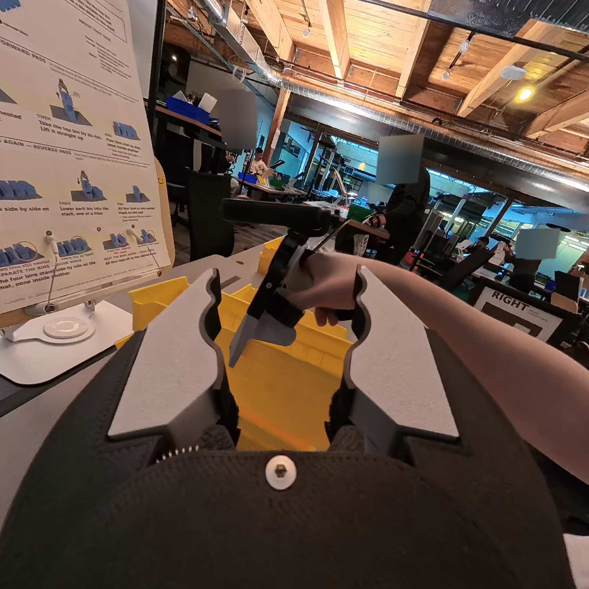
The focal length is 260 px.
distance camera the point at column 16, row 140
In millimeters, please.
Close to 288 mm.

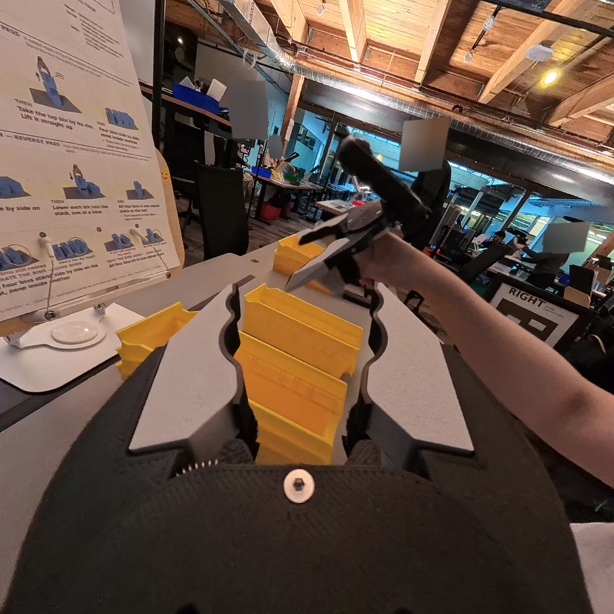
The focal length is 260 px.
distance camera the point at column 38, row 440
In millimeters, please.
Close to 317 mm.

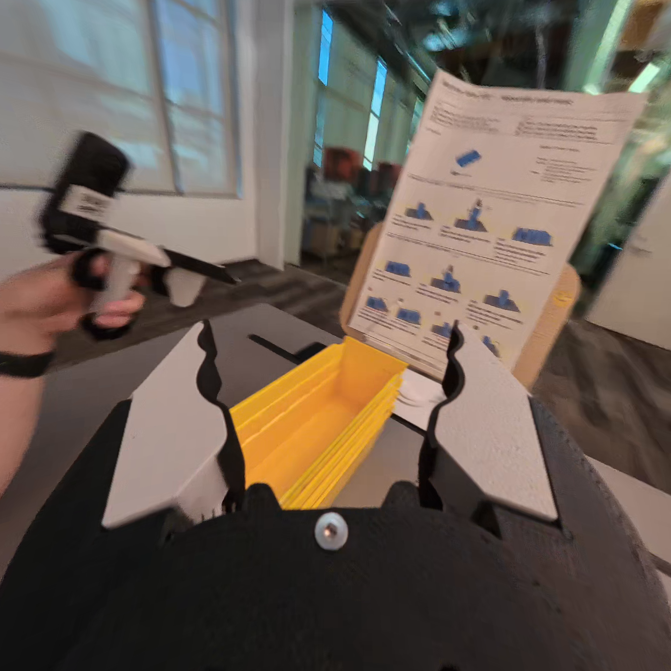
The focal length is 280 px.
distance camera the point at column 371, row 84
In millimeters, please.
Close to 4430 mm.

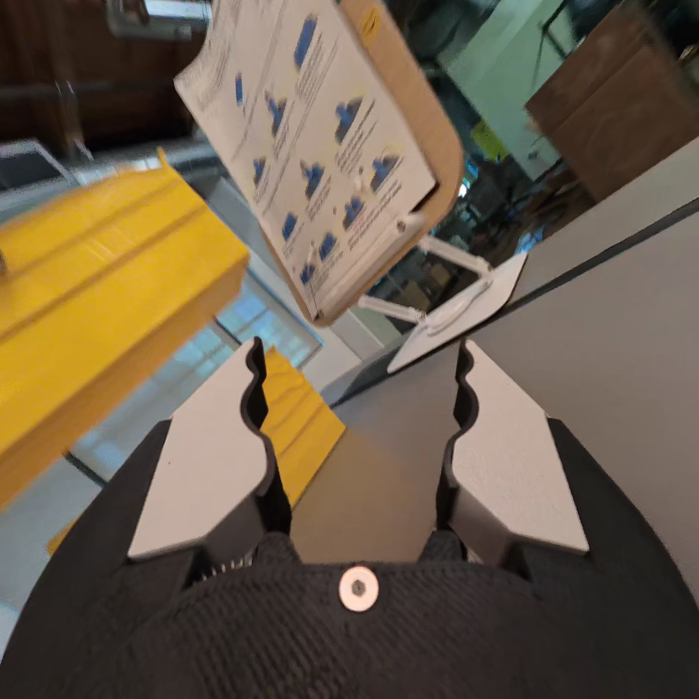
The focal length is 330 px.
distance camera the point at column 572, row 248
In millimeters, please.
Close to 336 mm.

